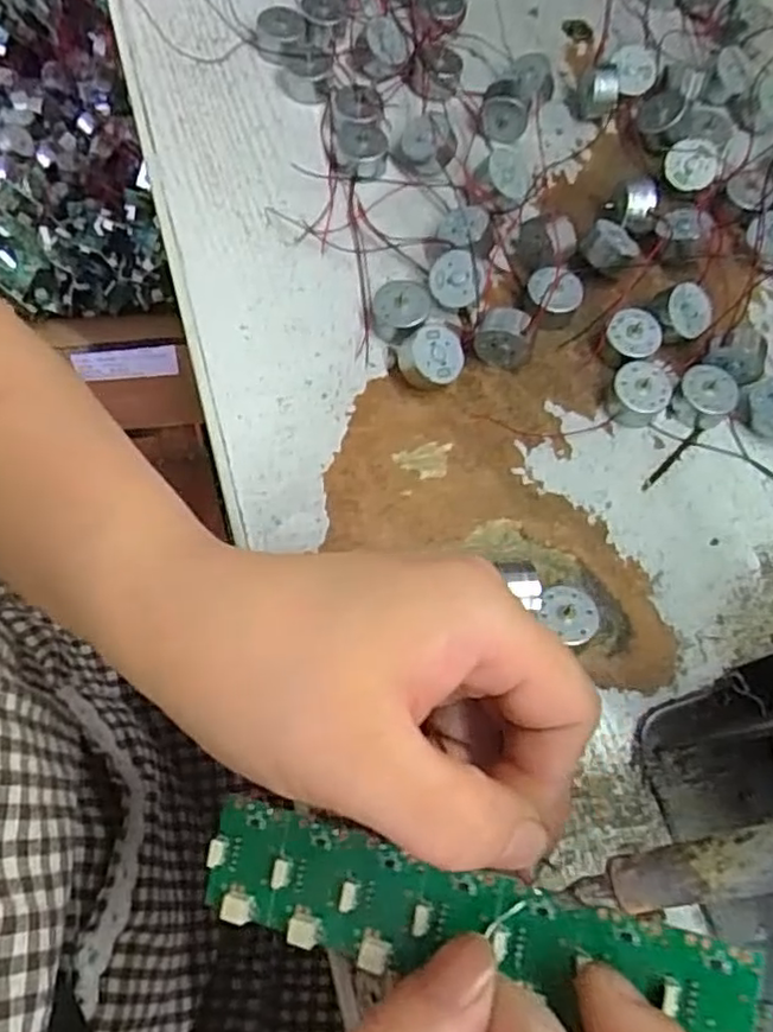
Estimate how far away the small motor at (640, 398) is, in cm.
30.2
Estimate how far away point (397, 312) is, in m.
0.30
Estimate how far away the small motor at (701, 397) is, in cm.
30.6
